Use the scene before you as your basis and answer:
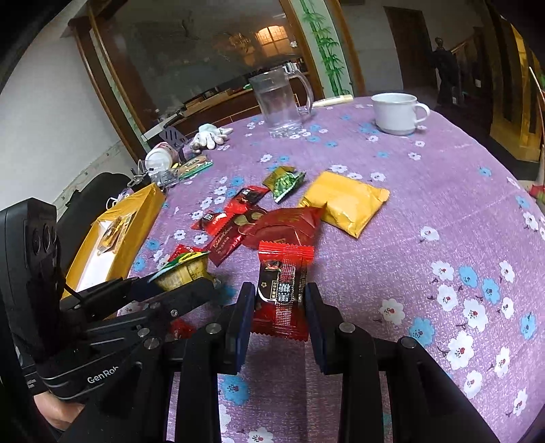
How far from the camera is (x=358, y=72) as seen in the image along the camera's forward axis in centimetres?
84.2

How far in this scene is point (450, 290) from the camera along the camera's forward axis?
112 millimetres

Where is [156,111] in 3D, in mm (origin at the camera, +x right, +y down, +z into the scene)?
(-957, -974, 1243)

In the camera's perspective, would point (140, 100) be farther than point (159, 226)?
Yes

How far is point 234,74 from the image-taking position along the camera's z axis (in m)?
1.05

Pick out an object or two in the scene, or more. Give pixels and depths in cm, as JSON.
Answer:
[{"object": "yellow pack", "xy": [344, 201], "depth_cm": 18.1}, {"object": "purple floral cloth", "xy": [425, 191], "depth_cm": 18.5}]

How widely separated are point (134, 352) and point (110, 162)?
1976 mm

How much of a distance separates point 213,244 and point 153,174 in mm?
350

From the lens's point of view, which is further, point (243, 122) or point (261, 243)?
point (243, 122)

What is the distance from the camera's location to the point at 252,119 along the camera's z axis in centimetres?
56.2

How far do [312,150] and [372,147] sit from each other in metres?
0.10

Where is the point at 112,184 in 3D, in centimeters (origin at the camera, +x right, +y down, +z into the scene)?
(-119.5, -36.3, 113.6)

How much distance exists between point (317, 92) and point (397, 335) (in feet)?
3.97

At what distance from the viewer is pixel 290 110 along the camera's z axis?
0.38m

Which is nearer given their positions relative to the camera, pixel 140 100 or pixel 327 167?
pixel 327 167

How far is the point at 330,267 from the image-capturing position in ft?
0.55

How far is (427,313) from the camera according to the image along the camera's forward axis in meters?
0.11

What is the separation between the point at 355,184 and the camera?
0.19 meters
